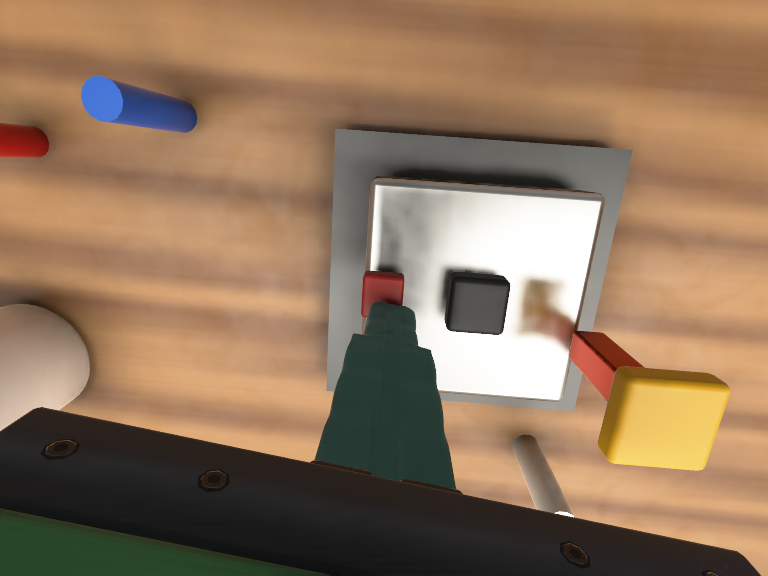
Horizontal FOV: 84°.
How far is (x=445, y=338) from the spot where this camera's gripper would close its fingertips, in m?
0.03

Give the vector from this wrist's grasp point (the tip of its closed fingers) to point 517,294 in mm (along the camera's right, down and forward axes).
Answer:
(65, -16, 5)

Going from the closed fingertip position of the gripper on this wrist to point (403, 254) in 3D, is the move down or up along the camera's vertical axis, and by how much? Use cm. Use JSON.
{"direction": "up", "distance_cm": 3.5}

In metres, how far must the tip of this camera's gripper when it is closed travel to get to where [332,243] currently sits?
0.06

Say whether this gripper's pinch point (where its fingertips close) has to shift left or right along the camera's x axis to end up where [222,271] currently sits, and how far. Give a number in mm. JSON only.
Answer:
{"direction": "left", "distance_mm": 105}

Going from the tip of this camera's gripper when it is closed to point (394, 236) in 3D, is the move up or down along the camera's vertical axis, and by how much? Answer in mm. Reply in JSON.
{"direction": "up", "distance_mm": 44}

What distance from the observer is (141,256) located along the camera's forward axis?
26.9 cm

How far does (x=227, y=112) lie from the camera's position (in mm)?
243

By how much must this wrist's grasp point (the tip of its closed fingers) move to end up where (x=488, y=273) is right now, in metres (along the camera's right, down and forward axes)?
(0.049, -0.026, 0.003)

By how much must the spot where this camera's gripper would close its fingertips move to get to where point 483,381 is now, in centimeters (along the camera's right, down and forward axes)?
(5.1, 3.1, 1.9)

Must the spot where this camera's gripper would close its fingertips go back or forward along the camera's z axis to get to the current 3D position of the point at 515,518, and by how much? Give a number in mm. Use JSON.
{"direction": "back", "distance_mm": 135}

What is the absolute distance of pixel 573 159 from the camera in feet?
0.73

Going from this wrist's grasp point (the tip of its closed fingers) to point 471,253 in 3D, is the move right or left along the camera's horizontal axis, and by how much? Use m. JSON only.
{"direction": "right", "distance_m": 0.041}

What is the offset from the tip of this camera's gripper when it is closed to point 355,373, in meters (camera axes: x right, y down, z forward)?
(-0.011, 0.007, -0.077)

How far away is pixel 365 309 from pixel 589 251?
0.368 feet

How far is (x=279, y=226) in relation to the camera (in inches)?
10.24

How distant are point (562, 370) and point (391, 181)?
13.2 centimetres

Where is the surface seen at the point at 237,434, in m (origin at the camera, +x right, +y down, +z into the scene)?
(-0.105, 0.105, 0.304)

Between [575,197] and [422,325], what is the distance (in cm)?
9.5

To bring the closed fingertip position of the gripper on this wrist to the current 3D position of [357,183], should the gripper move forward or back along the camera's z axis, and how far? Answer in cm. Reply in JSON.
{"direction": "forward", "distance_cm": 2.4}
